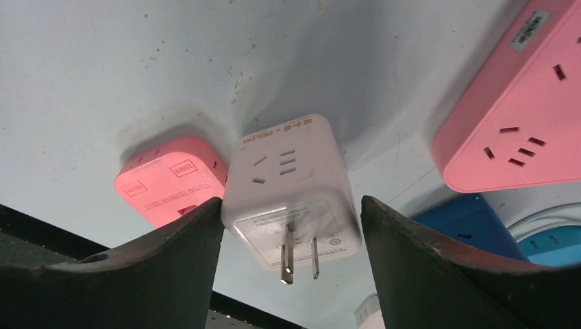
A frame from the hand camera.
Where does the red cube adapter seen at [172, 177] sit, left or right, with respect to the gripper?
1) right
2) left
2
does the gripper need to shift left to line up with the pink power strip seen at [507, 143]
1) Yes
2) No
2
how far left or right do the fingers have to go to be in line with the white cube adapter seen at [289, 215]
(in centimetres)
0.1 cm to the left
Can you tell how far the white cube adapter seen at [289, 215] is from the camera?
1) 38.9 cm
2) 22.2 cm
3) 68.1 cm
4) 12.7 cm
4
In gripper-forward terms, how far away is the red cube adapter seen at [172, 177] from the tips?
1) 7.0 cm
2) 2.3 cm
3) 4.0 cm
4) 12.2 cm
2
